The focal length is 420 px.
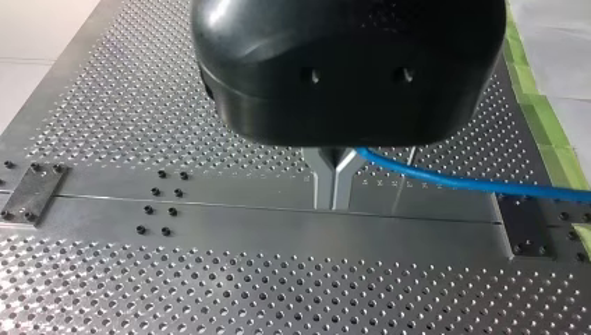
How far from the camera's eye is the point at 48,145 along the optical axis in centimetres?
60.8

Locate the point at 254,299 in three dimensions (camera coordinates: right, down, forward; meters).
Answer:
(-0.050, 0.130, 0.464)

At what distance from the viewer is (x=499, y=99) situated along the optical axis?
0.69 meters

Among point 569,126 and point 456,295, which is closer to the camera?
point 456,295

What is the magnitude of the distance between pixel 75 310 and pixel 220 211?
0.19m

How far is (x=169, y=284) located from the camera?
0.47 metres

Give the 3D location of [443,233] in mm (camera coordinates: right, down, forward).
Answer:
(177, 66, 524)

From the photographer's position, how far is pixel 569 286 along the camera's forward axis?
1.574 feet

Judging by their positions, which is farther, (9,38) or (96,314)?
(9,38)

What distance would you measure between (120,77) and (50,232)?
1.014 feet

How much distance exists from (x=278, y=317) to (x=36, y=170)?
1.260ft

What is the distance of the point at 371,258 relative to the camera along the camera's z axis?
0.50m

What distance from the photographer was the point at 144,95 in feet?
2.25

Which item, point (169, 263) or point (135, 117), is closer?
point (169, 263)

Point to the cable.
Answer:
(452, 182)

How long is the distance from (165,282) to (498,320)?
365mm

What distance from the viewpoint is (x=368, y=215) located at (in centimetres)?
54.1

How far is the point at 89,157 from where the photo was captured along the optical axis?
1.956ft
